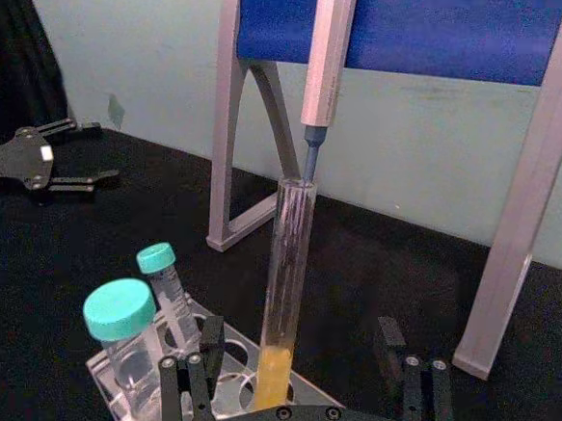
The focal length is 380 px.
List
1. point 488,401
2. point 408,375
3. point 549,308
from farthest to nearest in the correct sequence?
1. point 549,308
2. point 488,401
3. point 408,375

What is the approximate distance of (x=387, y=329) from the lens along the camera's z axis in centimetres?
15.1

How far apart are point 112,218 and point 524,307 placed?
48.7 cm

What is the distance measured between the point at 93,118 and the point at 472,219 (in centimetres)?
82.6

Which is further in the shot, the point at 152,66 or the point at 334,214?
the point at 152,66

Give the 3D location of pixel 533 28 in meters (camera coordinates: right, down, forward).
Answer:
(0.147, -0.106, 0.217)

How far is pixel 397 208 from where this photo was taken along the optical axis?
18.76 inches

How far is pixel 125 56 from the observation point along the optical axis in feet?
2.27

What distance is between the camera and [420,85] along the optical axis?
392 millimetres

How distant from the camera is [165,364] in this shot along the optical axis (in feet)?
0.45

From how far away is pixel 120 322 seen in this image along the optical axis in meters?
0.18

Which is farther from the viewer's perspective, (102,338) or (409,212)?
(409,212)

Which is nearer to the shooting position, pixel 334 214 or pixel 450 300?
pixel 450 300

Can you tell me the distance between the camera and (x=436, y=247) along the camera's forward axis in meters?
0.42

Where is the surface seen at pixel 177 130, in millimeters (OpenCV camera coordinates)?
(-191, -148, 701)

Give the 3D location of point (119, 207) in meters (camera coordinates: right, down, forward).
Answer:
(-0.229, -0.004, 0.536)

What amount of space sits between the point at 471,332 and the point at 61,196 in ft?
1.18

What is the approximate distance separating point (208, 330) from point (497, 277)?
0.682ft

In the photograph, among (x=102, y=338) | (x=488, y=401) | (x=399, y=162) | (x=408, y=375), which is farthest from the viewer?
(x=399, y=162)

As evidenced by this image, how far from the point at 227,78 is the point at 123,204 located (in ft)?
0.90

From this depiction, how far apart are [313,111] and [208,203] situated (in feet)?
0.93

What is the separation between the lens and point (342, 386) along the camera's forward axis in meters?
0.29

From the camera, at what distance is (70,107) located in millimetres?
921
